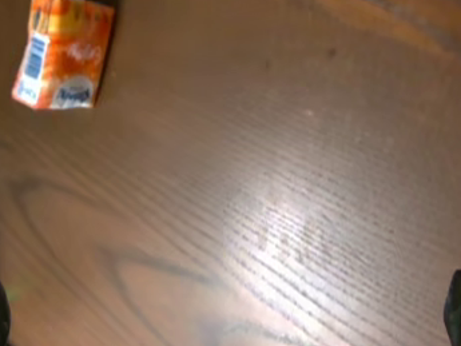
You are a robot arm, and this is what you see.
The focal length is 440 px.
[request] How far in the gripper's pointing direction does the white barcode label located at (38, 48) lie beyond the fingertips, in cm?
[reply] 20 cm
